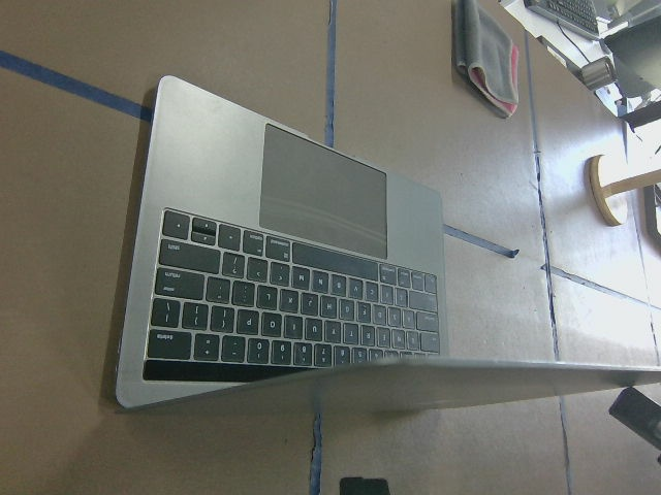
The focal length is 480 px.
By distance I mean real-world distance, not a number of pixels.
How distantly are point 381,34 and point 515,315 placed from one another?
1.170 feet

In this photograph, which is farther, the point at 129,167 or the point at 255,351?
the point at 255,351

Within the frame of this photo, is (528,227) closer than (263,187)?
No

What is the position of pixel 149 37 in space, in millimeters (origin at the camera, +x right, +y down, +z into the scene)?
(-124, -145, 327)

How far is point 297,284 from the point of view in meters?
0.36

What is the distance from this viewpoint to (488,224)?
0.58 m

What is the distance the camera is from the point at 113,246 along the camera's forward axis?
0.28 m

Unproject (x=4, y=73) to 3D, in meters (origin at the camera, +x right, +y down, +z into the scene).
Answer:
(-0.181, -0.098, 0.264)

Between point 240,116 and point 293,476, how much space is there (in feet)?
0.86

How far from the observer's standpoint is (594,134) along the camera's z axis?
901mm

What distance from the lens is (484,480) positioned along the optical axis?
475 mm

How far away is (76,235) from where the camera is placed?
0.27 meters

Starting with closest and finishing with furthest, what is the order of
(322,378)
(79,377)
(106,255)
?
(322,378)
(79,377)
(106,255)

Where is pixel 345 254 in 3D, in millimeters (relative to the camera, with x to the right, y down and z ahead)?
(12, 3, 398)

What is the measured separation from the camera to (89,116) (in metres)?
0.29

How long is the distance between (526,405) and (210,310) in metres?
0.41

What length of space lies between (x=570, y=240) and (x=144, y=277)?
0.65 metres

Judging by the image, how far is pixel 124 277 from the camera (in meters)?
0.28

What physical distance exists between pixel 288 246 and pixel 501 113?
44.0 cm

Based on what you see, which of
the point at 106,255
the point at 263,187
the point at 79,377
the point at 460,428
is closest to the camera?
the point at 79,377

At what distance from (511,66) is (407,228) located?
36.7cm

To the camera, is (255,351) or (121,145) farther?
(255,351)

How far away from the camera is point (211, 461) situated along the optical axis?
298 millimetres
